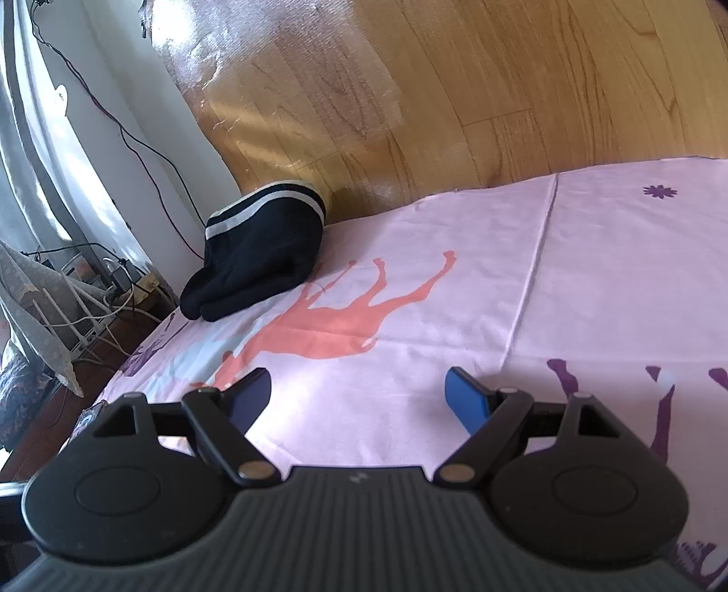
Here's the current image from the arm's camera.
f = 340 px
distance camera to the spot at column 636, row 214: 19.9 centimetres.
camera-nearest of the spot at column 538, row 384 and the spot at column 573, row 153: The spot at column 538, row 384.
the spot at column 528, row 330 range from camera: 17.3 centimetres.
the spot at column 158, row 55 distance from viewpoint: 38.4 centimetres.
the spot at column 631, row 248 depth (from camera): 17.8 centimetres.
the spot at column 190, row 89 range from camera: 42.4 centimetres.
